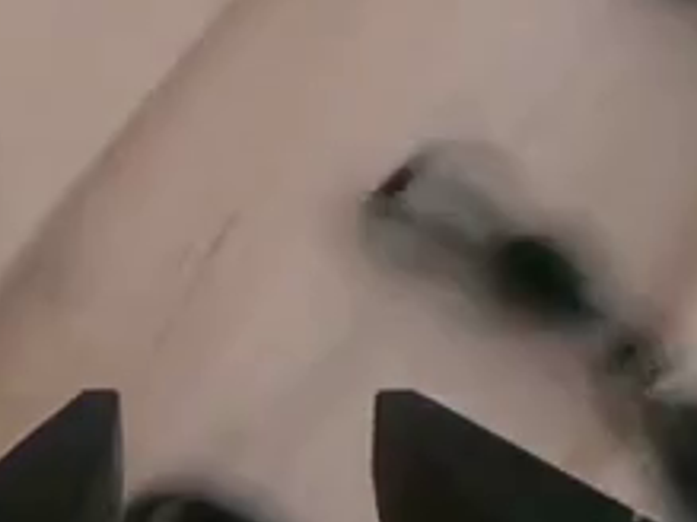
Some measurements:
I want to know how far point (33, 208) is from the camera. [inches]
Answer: about 8.4 inches
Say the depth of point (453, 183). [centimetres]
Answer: about 26.4 centimetres
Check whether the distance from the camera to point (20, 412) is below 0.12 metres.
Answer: no
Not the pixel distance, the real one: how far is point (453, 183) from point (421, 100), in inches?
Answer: about 0.9 inches
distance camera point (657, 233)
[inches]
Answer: about 11.5 inches
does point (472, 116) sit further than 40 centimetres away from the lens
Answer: no
